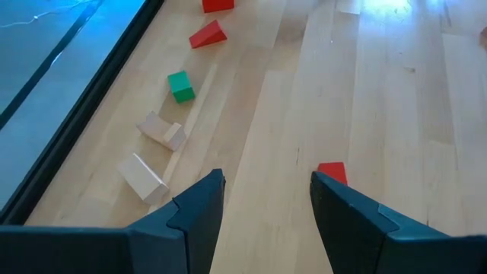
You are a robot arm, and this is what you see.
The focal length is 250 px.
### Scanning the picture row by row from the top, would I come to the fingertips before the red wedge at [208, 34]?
no

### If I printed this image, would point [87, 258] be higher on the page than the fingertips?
no

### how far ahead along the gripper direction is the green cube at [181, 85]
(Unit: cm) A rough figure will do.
approximately 29 cm

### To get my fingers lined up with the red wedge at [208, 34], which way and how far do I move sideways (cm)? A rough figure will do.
left: 8 cm

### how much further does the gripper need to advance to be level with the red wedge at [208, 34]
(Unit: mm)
approximately 380 mm

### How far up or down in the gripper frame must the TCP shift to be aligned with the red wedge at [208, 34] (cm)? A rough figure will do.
up: 8 cm

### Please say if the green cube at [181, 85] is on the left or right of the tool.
left

